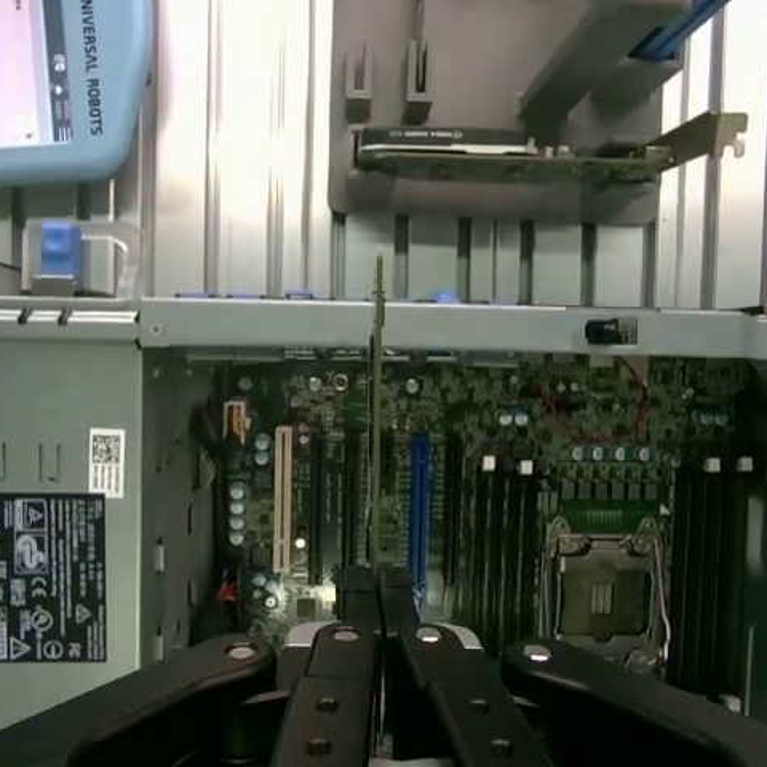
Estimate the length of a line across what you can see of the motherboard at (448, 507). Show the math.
Physical span ≈ 27.7 cm
Endpoints: (223, 500), (675, 515)
Span in the image = √((675 - 223)² + (515 - 500)²) = 452 px
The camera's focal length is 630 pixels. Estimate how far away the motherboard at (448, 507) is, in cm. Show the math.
Depth = focal length · physical span / span in the image = 630 · 27.7 / 452 = 38.6 cm
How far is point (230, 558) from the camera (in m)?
0.375
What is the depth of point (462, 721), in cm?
7.9
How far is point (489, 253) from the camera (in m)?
0.398
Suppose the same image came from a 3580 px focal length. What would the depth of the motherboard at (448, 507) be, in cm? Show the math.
Depth = focal length · physical span / span in the image = 3580 · 27.7 / 452 = 219.4 cm
